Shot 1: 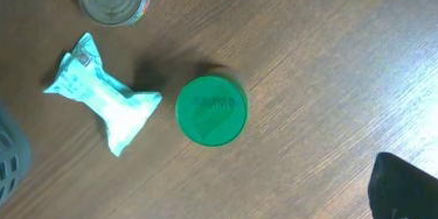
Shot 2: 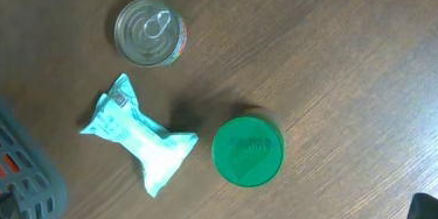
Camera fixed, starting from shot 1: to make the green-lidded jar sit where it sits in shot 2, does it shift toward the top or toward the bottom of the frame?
toward the bottom
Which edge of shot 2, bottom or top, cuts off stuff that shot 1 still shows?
bottom
